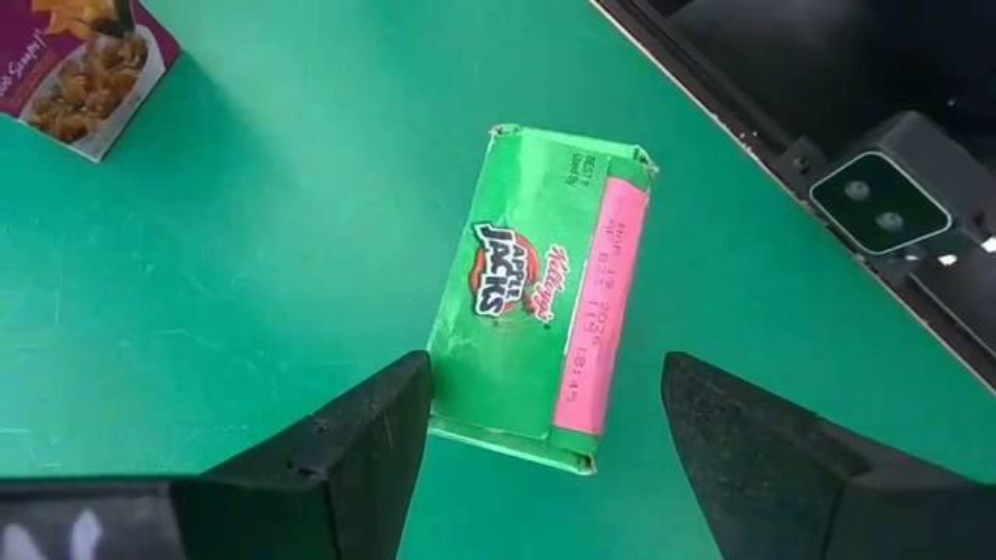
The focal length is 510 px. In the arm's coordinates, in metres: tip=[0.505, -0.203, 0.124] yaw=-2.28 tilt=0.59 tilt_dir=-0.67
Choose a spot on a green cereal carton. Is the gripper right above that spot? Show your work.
Green cereal carton: at (545, 301)
Where the gripper would land: (549, 372)
Offset right in the picture ~ 0.000 m
Offset up in the picture ~ 0.016 m
Picture right, in the arm's axes = (cos(yaw), sin(yaw)) = (cos(-2.28), sin(-2.28)) = (-0.651, -0.759)
Picture up, in the arm's axes = (-sin(yaw), cos(yaw)) = (0.759, -0.651)
Move = offset right * picture right + offset up * picture up = 0.000 * (-0.651, -0.759) + 0.016 * (0.759, -0.651) = (0.012, -0.010) m
Goal = tip + move = (0.505, -0.203) + (0.012, -0.010) = (0.517, -0.213) m
Distance to move = sqrt(0.012**2 + (-0.010)**2) = 0.016 m
Lined up (within 0.02 m)? 0.016 < 0.02, so yes
